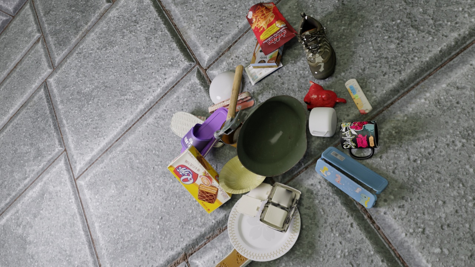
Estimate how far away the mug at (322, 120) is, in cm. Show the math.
Edges: (322, 107), (322, 136)
Physical span across the view ≈ 9.4 cm
Apparent span = 136 − 107 = 29 px
Focal length ≈ 340 px
Distance = focal length × physical span / apparent span = 340 × 9.4 / 29 = 110.2 cm
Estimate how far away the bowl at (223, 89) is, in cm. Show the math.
Edges: (224, 71), (218, 103)
Physical span across the view ≈ 12.7 cm
Apparent span = √((224 − 218)² + (103 − 71)²) = 33 px
Distance = focal length × physical span / apparent span = 340 × 12.7 / 33 = 130.8 cm
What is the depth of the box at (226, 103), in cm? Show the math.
Edges: (208, 111), (251, 97)
Physical span across the view ≈ 17.3 cm
Apparent span = √((251 − 208)² + (111 − 97)²) = 45 px
Distance = focal length × physical span / apparent span = 340 × 17.3 / 45 = 130.7 cm
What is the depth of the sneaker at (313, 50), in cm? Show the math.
Edges: (301, 12), (327, 77)
Physical span across the view ≈ 23.6 cm
Apparent span = √((327 − 301)² + (77 − 12)²) = 70 px
Distance = focal length × physical span / apparent span = 340 × 23.6 / 70 = 114.6 cm
